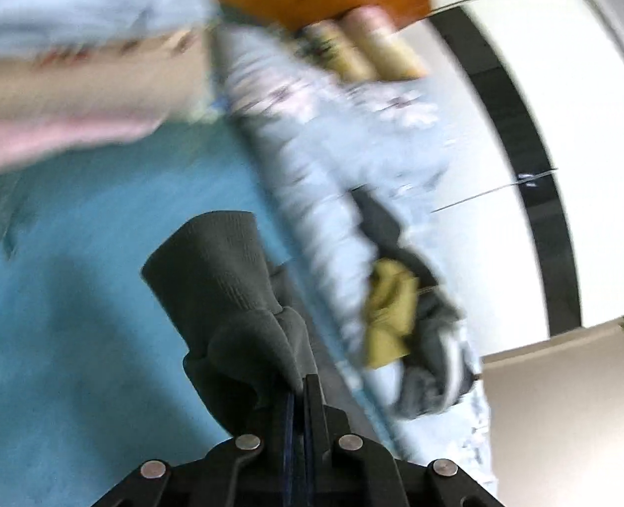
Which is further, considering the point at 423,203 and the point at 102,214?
the point at 423,203

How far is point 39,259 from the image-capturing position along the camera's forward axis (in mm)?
158

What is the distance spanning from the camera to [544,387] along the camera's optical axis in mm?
2139

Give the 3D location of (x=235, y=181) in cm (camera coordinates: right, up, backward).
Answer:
(-9.9, 9.7, -38.6)

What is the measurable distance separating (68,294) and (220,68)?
42.7 centimetres

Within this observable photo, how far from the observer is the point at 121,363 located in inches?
7.42

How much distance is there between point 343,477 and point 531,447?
2821 millimetres

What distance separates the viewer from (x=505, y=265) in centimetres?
156.8

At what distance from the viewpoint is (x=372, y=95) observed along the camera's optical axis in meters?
0.776

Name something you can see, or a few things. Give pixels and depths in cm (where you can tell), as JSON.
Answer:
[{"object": "teal bedspread", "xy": [41, 349], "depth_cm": 13.8}, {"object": "pale blue floral quilt", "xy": [339, 151], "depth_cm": 51.1}, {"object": "dark grey garment", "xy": [234, 289]}]

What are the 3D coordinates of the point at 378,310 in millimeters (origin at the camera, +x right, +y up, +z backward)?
(100, -84, -440)

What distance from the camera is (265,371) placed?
0.103 meters

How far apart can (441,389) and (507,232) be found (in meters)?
1.392

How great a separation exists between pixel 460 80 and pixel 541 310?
1.458 m

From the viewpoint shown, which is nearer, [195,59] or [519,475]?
[195,59]

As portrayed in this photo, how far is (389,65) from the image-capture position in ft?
2.815

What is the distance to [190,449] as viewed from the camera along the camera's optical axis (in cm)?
20.2

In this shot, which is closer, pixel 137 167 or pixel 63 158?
pixel 63 158
